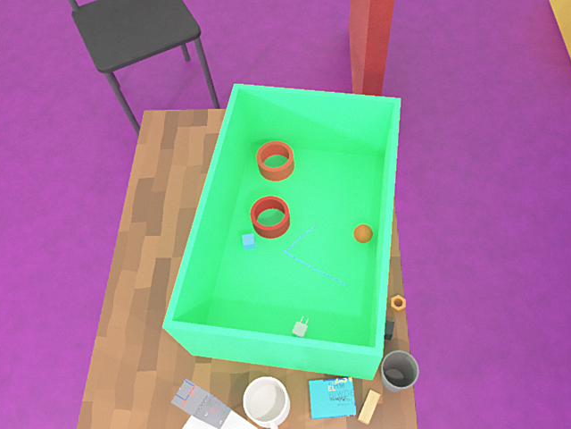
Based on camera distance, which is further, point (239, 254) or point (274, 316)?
point (239, 254)

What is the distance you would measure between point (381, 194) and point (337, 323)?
1.186 feet

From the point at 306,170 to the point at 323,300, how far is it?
0.369m

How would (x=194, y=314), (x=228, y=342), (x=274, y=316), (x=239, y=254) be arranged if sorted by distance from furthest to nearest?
(x=239, y=254) > (x=274, y=316) > (x=194, y=314) > (x=228, y=342)

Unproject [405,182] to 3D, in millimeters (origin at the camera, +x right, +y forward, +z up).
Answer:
(528, 2091, 139)

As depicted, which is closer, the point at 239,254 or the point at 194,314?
the point at 194,314

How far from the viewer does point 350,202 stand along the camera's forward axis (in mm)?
1241

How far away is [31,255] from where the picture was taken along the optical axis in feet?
6.751

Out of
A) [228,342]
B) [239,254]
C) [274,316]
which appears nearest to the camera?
[228,342]

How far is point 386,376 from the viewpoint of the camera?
1.024 meters

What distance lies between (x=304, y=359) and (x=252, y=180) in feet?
1.730

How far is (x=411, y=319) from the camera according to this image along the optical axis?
1.797 m

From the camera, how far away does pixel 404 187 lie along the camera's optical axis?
208.0cm

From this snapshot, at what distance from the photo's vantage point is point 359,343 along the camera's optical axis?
106.4cm

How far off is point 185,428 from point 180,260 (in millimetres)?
431

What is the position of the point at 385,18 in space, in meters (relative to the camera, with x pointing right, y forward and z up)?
(0.323, 1.532, 0.629)

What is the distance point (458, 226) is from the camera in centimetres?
196.8

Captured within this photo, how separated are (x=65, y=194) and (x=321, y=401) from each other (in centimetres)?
166.3

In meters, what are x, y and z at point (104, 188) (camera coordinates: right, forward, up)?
(-0.800, 2.195, 0.117)

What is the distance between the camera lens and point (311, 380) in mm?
1038

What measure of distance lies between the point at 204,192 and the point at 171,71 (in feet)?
5.543

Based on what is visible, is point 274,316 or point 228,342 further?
point 274,316

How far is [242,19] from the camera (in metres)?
2.679
